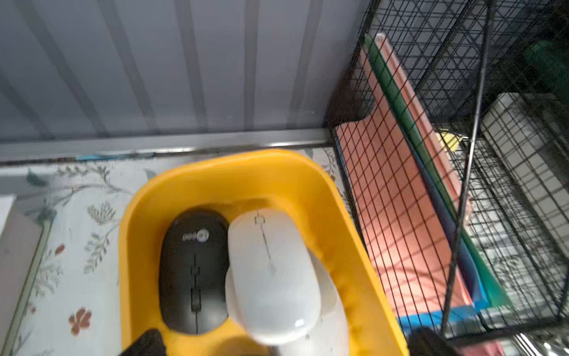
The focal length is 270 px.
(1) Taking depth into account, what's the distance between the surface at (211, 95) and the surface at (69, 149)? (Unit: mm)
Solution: 164 millimeters.
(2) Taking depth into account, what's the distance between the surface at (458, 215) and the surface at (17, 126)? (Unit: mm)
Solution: 410 millimeters.
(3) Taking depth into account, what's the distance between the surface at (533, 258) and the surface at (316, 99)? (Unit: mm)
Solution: 289 millimeters.
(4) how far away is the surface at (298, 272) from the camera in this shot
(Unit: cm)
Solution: 18.3 centimeters.
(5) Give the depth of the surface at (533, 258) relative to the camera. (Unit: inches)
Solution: 11.2 inches.
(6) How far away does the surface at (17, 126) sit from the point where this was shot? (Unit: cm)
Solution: 28.5 centimeters.
